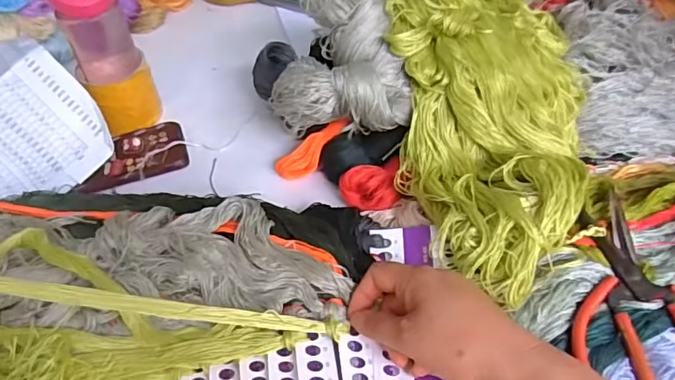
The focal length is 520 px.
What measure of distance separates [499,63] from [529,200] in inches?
5.47

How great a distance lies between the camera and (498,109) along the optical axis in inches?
18.91

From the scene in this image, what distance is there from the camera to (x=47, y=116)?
1.801 feet

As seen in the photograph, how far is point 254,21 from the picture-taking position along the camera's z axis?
0.79 m

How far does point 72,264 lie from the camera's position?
1.293ft

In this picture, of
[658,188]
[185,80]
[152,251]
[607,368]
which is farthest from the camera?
[185,80]

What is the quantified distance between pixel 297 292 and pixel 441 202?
15.3 cm

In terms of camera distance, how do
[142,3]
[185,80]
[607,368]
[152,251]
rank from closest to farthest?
1. [607,368]
2. [152,251]
3. [185,80]
4. [142,3]

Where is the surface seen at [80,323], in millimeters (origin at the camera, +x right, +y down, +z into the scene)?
(-200, 104, 383)

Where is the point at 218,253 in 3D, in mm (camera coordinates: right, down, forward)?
(-99, 53, 416)

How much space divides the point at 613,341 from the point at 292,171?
1.108 feet

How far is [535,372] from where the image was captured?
12.00 inches

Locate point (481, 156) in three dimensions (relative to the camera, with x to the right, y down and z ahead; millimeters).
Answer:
(131, -30, 491)

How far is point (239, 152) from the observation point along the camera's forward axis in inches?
23.74

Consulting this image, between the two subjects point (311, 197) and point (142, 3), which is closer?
point (311, 197)

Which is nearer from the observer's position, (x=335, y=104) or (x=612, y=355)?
(x=612, y=355)

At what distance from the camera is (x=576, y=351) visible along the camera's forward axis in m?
0.38

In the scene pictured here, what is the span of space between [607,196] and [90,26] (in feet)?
1.71

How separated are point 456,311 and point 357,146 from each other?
0.26 metres

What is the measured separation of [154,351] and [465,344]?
22.4 cm

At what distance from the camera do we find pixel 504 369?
1.030ft

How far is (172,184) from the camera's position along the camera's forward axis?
56.0 cm
